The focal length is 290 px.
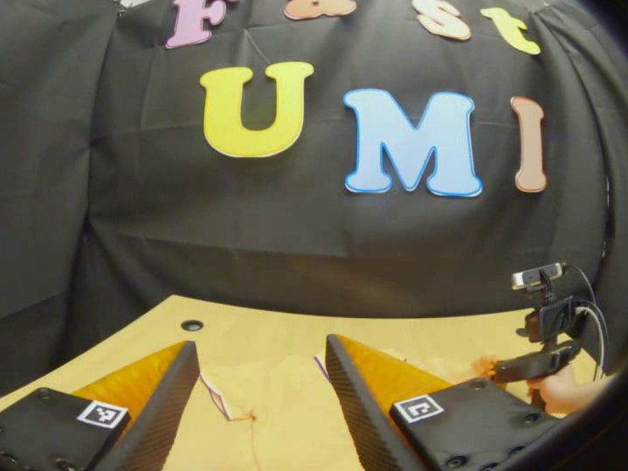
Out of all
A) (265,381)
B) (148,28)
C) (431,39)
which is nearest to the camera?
(265,381)

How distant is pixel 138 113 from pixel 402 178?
959 mm

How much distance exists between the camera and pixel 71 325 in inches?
27.70

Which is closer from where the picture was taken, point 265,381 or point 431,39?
point 265,381

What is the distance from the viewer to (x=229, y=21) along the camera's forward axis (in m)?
0.75

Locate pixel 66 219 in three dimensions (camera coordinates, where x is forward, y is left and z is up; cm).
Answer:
(72.2, 88.9, 4.7)

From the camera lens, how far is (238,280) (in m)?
0.80

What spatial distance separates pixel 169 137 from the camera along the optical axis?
2.604ft

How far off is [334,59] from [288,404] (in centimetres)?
102.2

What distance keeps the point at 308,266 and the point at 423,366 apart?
431 mm

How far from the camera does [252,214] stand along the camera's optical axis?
2.569ft

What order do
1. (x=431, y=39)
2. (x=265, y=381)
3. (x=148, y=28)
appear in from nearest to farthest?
(x=265, y=381), (x=431, y=39), (x=148, y=28)

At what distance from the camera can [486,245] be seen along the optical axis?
0.70 m

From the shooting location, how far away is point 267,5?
734mm

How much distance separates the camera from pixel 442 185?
712 mm

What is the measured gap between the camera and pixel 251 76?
2.507 ft

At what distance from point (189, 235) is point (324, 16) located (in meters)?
1.02

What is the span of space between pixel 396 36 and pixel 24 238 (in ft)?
4.83

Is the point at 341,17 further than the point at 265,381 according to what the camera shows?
Yes

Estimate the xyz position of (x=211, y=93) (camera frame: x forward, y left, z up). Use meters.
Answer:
(0.771, 0.322, 0.540)

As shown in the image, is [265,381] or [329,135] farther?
[329,135]

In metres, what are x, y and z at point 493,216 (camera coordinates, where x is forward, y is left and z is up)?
(0.686, -0.524, 0.049)

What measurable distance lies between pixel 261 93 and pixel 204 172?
0.34 metres
